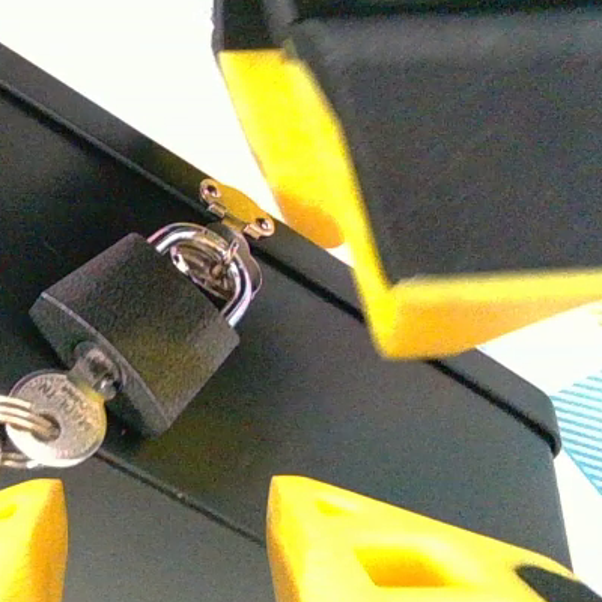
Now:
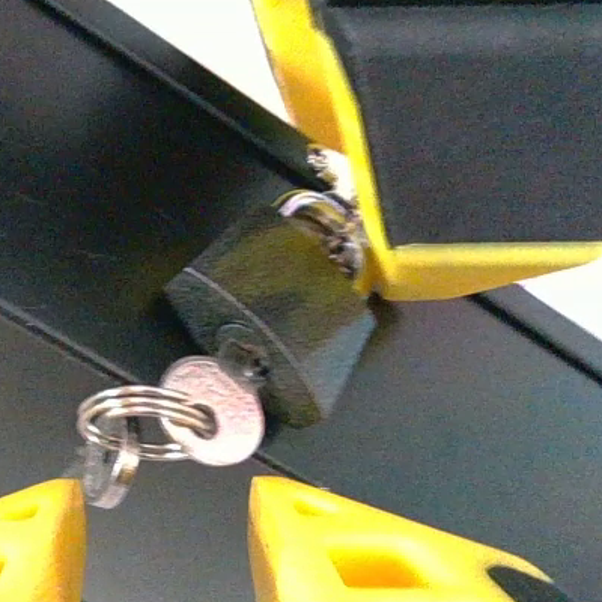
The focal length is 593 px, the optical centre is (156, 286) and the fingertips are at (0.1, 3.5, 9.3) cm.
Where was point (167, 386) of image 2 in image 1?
[16, 395]
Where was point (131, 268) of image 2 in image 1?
[5, 296]
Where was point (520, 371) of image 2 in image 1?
[400, 386]
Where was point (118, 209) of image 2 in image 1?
[4, 243]
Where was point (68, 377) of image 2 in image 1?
out of view
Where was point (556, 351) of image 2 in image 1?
[439, 366]
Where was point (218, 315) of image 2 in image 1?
[73, 334]
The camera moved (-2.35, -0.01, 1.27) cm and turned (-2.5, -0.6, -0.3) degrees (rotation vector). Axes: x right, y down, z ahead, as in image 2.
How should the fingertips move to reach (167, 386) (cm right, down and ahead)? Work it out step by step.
Match in image 1: (16, 395)
Lens distortion: small
Corrected for the turn = (16, 395) rotated by (2.5, 0.6, 0.3) degrees = (23, 368)
Disparity in x = 23 - 167 = -144 px
Pixels from centre = 23 - 156 = -133 px
Depth = (focal length * move right - pixels from centre * move ahead) / disparity = (593 * (-2.35) - (-133) * 1.27) / (-144) = (-1393.55 - (-168.91)) / (-144) = -1224.64 / (-144) = 8.5 cm
Right of the camera = (x - centre x) * depth / focal length = (167 - 156) * 8.5 / 593 = 0.2 cm
Down from the camera = (y - centre y) * depth / focal length = (386 - 286) * 8.5 / 593 = 1.4 cm
Offset = (right, down, depth) - fingertips = (0.2, 1.4, 8.5) - (0.1, 3.5, 9.3) = (0.1, -2.1, -0.8) cm
Is that point where the fingertips would close? no
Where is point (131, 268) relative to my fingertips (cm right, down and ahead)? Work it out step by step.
Match in image 1: (5, 296)
Lens distortion: small
Corrected for the turn = (5, 296) rotated by (2.5, 0.6, 0.3) degrees = (12, 269)
Disparity in x = 12 - 131 = -119 px
Pixels from centre = 12 - 156 = -144 px
Depth = (focal length * move right - pixels from centre * move ahead) / disparity = (593 * (-2.35) - (-144) * 1.27) / (-119) = (-1393.55 - (-182.88)) / (-119) = -1210.67 / (-119) = 10.2 cm
Right of the camera = (x - centre x) * depth / focal length = (131 - 156) * 10.2 / 593 = -0.4 cm
Down from the camera = (y - centre y) * depth / focal length = (268 - 286) * 10.2 / 593 = -0.3 cm
Offset = (right, down, depth) - fingertips = (-0.4, -0.3, 10.2) - (0.1, 3.5, 9.3) = (-0.5, -3.8, 0.9) cm
Is that point where the fingertips would close? no
